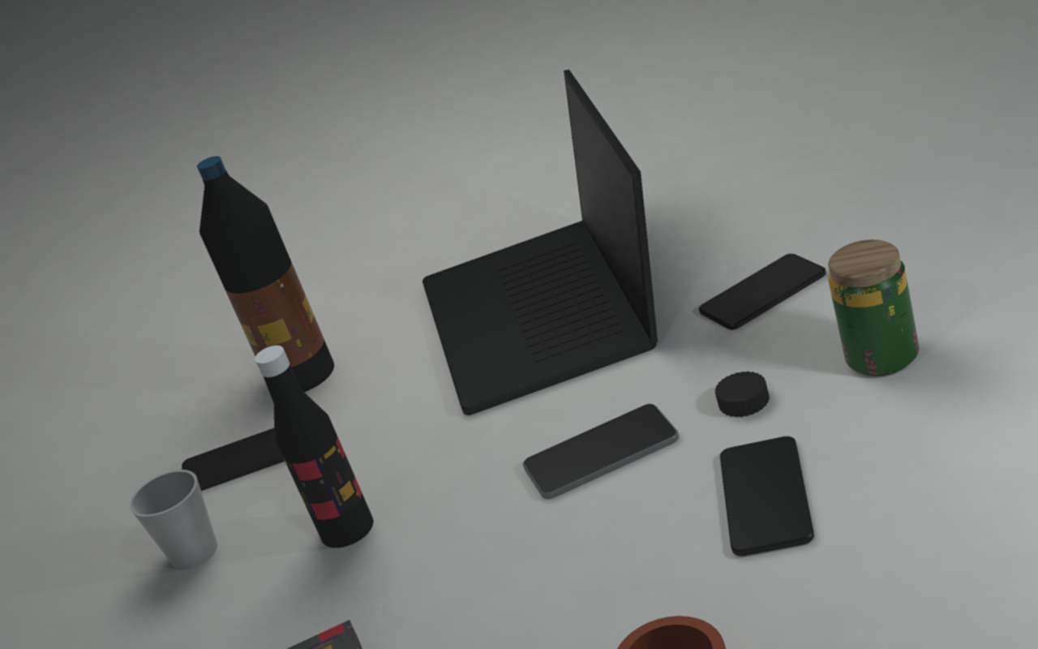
Compute the depth of the spot at pixel (345, 468) in camera coordinates.
Estimated at 1.56 meters.
which is nearer, the spot at pixel (147, 406) or the bottle at pixel (314, 456)
Looks like the bottle at pixel (314, 456).
Estimate the distance between the camera and the cup at pixel (176, 517).
Close to 1.59 meters.
Estimate the real-world distance between the cup at pixel (176, 517) and the spot at pixel (345, 468).
~0.19 meters
State how much farther from the camera the spot at pixel (360, 410) is than the spot at pixel (358, 647).
by 0.41 meters
